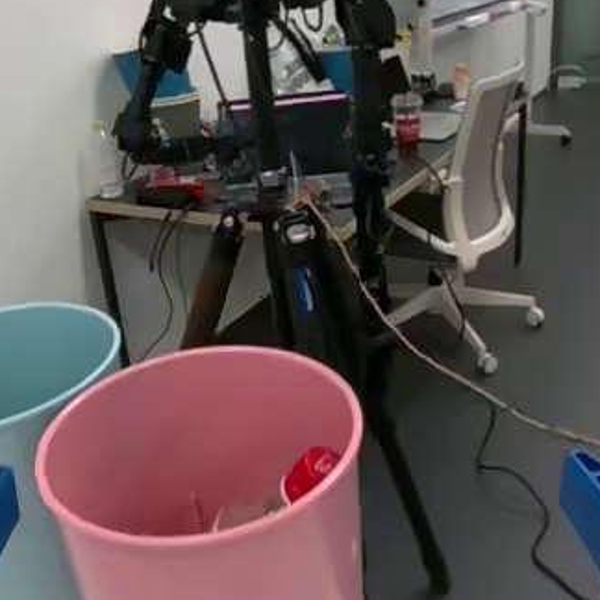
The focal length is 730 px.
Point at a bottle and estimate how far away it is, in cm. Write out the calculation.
Position in the image: (106, 184)
Edges: (99, 120), (112, 197)
Apparent size = sqrt((112 - 99)^2 + (197 - 120)^2) = 78 px
Real size: about 21.6 cm
Depth = focal length * real size / apparent size = 730 * 21.6 / 78 = 202.2 cm
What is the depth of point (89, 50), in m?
1.95
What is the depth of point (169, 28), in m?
0.99
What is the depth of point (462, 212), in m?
2.21
